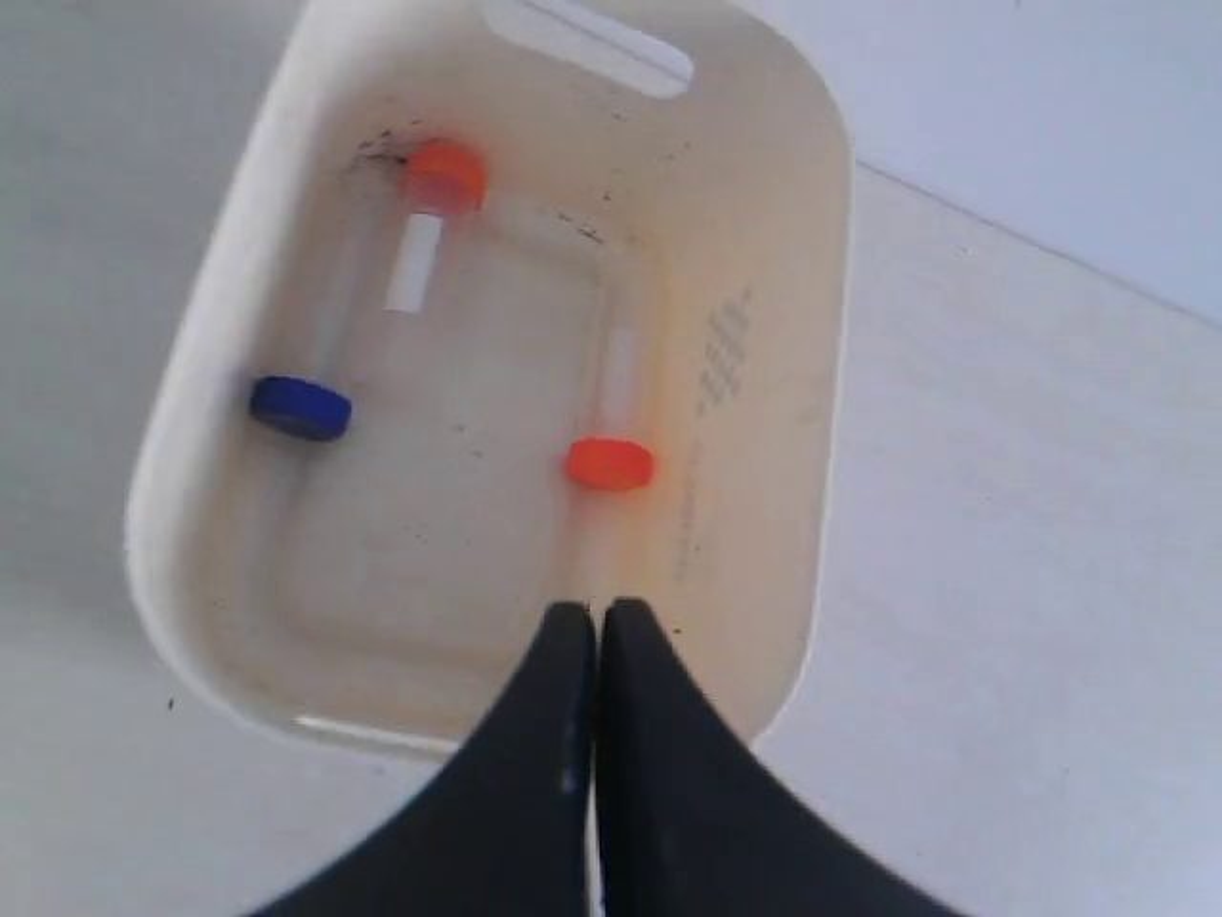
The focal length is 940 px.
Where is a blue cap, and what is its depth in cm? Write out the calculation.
Location: (302, 405)
Edge pixels: (252, 392), (348, 424)
Apparent span = √((348 - 252)² + (424 - 392)²) = 101 px
Actual span ≈ 3.5 cm
Distance from the camera = focal length · actual span / apparent span = 940 · 3.5 / 101 = 32.6 cm
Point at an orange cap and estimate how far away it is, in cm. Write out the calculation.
Location: (608, 461)
Edge pixels: (564, 464), (655, 464)
Apparent span = 655 - 564 = 91 px
Actual span ≈ 3.7 cm
Distance from the camera = focal length · actual span / apparent span = 940 · 3.7 / 91 = 38.2 cm
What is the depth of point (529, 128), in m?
0.378
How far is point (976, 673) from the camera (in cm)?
44.0
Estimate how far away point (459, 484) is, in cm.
37.9
